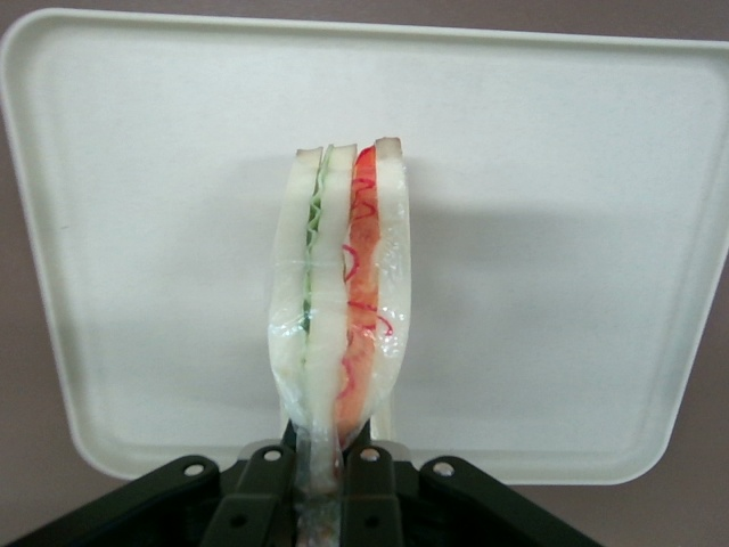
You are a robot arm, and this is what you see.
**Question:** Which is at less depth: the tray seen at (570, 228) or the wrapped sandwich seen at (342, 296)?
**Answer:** wrapped sandwich

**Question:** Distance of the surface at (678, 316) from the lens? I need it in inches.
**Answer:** 10.5

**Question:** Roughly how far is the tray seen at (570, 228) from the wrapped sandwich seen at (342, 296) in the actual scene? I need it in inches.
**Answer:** 6.7

